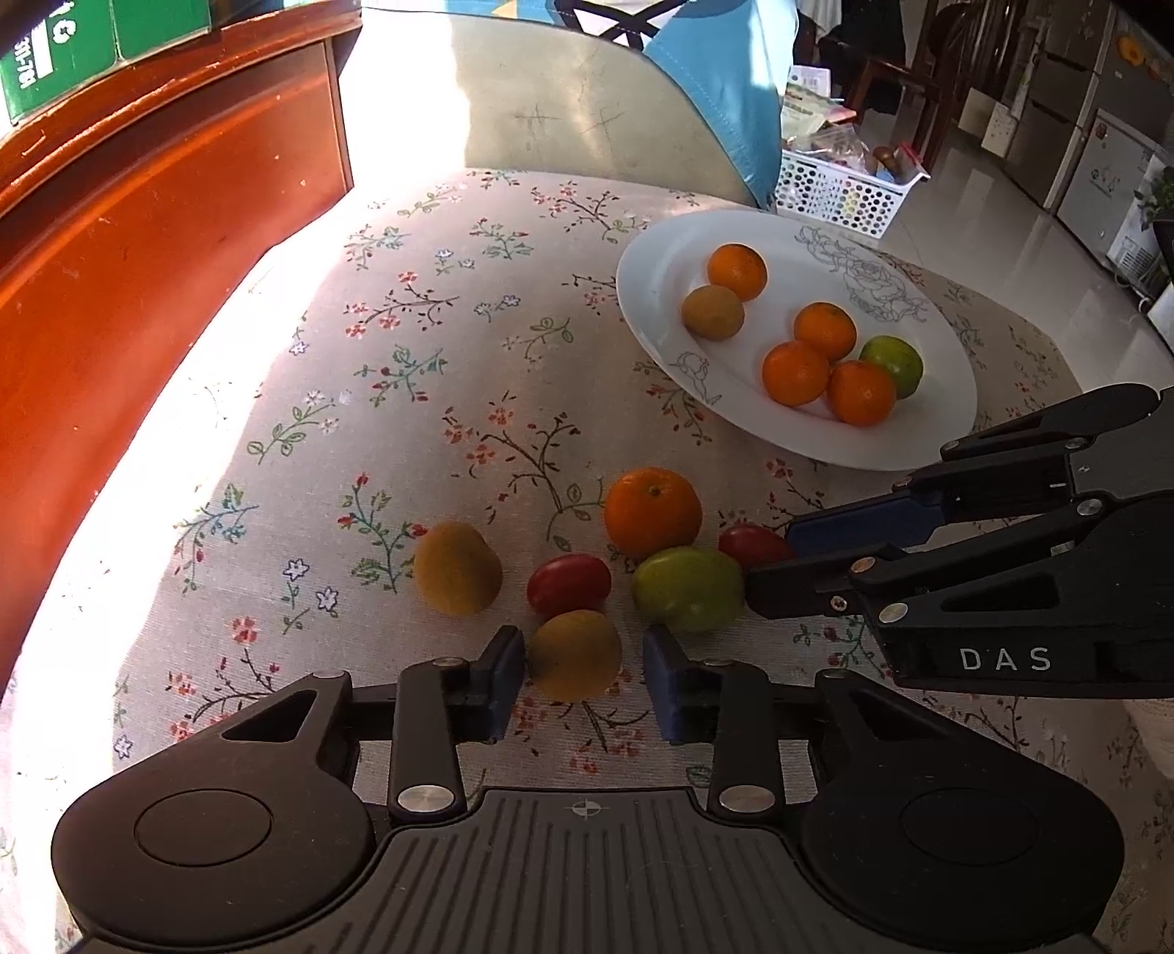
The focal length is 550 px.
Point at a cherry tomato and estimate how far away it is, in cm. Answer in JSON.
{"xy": [577, 581], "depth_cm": 16.8}
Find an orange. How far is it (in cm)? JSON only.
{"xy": [650, 508], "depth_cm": 17.6}
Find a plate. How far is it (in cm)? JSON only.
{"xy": [813, 263], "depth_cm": 29.7}
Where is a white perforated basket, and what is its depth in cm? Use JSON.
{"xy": [821, 190], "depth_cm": 100.7}
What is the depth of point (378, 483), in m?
0.20
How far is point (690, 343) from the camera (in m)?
0.24
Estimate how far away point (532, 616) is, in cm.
17.5
